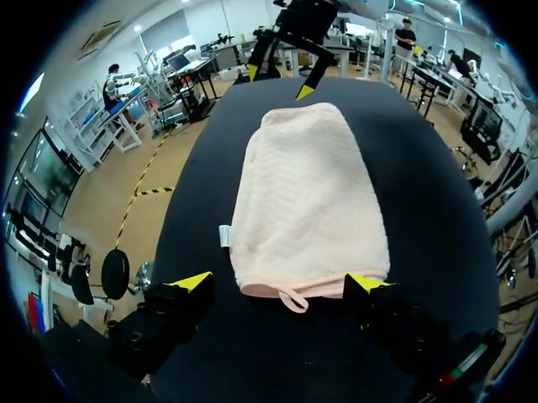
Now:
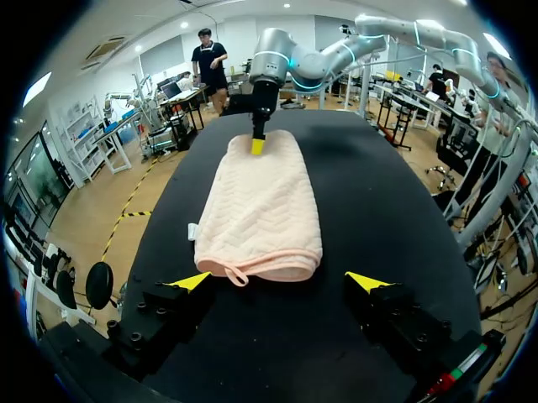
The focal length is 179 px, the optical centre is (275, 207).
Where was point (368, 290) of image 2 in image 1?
on the gripper
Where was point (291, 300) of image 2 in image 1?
[350, 317]
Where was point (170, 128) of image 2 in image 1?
[180, 101]
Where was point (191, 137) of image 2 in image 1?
[204, 107]
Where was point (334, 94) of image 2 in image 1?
[352, 62]
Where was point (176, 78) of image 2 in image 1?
[182, 50]
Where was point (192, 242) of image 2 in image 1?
[226, 249]
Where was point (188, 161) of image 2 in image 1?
[207, 138]
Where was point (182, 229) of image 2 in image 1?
[210, 229]
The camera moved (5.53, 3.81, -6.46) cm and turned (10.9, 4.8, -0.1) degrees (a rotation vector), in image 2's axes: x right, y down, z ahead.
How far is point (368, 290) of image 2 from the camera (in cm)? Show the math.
Match in image 1: it moves with the camera, so can't triangulate
Estimated depth ≈ 7.3 cm
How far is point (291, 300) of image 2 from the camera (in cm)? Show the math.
Match in image 1: (350, 317)
Lens distortion: too large to triangulate
Estimated depth ≈ 21.3 cm
